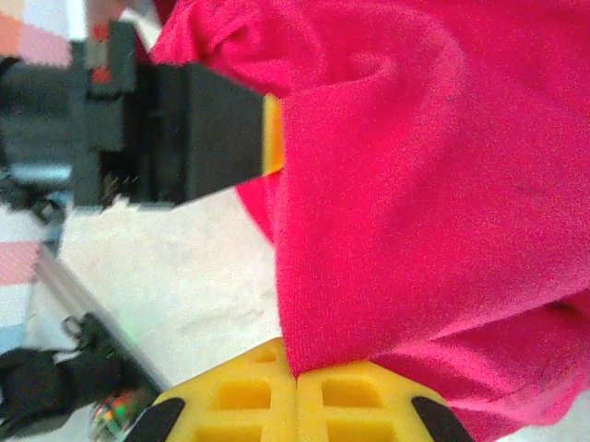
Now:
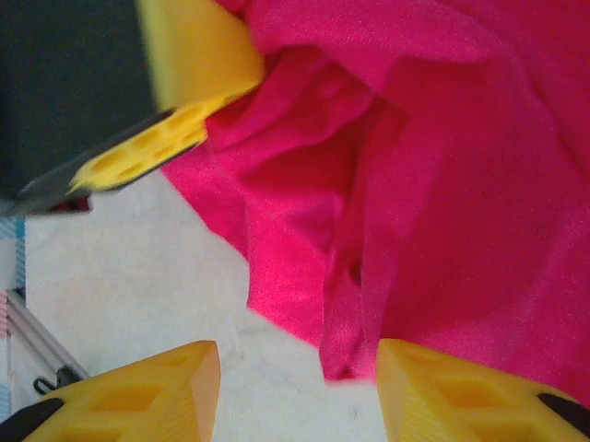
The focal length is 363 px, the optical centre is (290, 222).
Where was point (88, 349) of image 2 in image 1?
[118, 300]
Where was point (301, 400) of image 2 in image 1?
hidden
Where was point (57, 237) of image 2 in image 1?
hidden
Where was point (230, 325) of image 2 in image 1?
[255, 291]
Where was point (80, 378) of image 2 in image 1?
[104, 324]
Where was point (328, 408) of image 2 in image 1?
hidden
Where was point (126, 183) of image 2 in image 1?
moved
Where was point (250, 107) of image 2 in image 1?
moved
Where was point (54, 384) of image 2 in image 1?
[78, 327]
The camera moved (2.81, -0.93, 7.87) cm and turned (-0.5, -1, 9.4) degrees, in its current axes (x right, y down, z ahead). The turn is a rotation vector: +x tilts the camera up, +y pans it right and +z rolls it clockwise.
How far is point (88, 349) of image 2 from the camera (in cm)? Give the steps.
Match in image 1: (118, 300)
Lens distortion: small
With the camera's turn undone = (118, 300) rotated by (0.5, 1, -9.4) degrees = (141, 322)
Parallax in x = 141 - 88 = 53 px
Pixels from centre = 141 - 290 = -149 px
Depth = (focal length × move right - pixels from centre × move ahead) / parallax = (363 × 2.81 - (-149) × 7.87) / 53 = (1020.03 - (-1172.63)) / 53 = 2192.66 / 53 = 41.4 cm
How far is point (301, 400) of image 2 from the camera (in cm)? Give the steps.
Match in image 1: hidden, so can't triangulate
Depth by eye ≈ 23.1 cm
